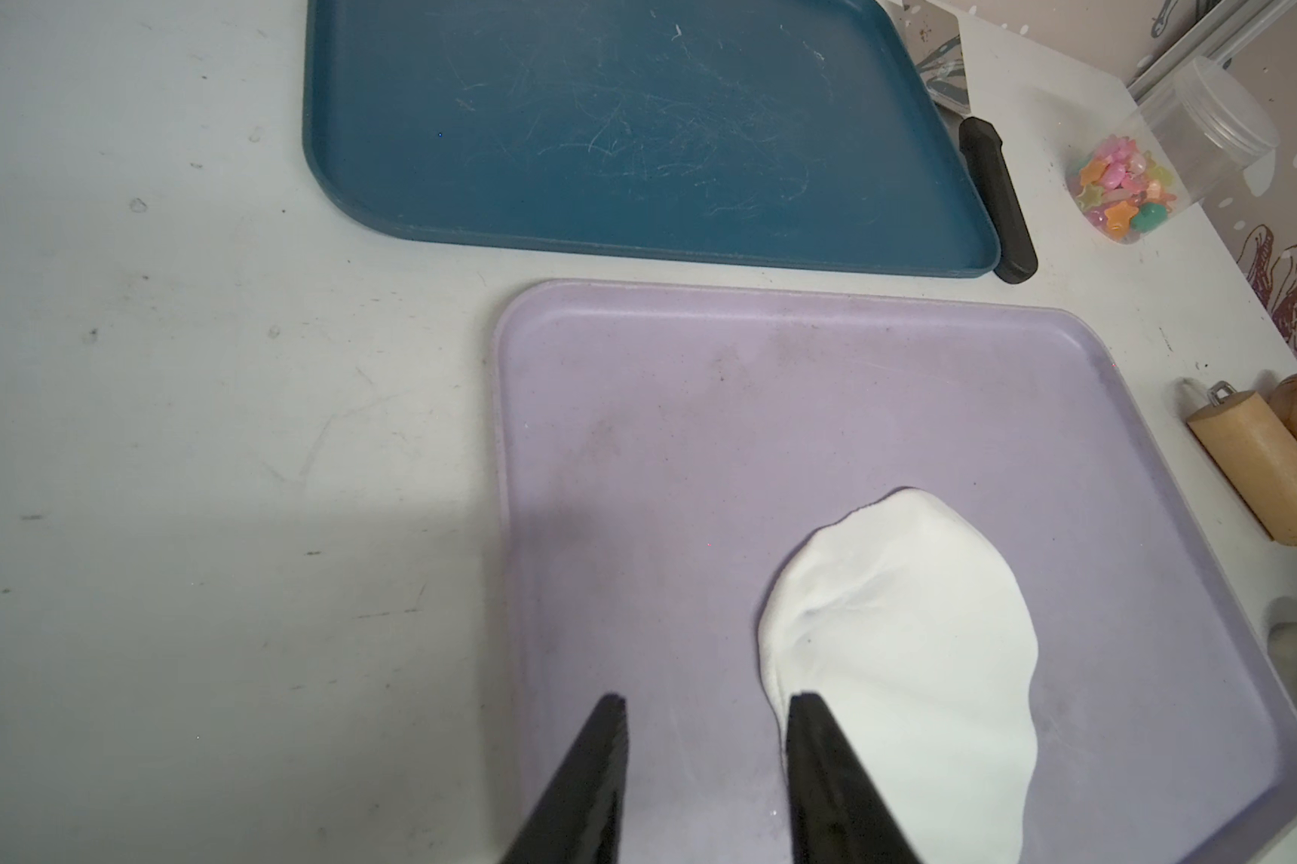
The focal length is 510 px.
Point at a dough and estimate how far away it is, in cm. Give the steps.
Position in the image: (895, 626)
Opposite edges: (795, 556), (1031, 774)
Size in the image = √((1031 - 795)² + (774 - 556)²) = 321 px
Actual size ≈ 12.6 cm
Distance = focal length × actual size / size in the image = 510 × 12.6 / 321 = 20.0 cm
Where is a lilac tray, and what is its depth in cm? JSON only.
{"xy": [709, 418], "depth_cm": 21.4}
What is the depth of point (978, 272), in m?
0.324
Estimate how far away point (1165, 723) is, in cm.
24.4
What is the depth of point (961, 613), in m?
0.220
